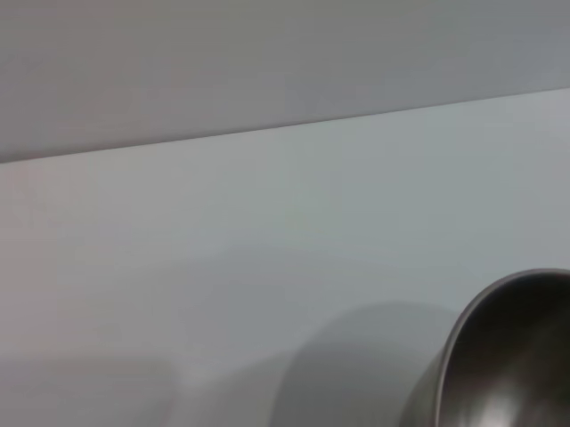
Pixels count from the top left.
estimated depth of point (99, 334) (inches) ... 12.6
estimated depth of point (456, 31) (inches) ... 17.1
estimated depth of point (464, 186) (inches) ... 18.5
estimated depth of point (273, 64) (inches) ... 16.0
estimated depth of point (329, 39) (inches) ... 15.9
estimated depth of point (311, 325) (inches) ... 14.2
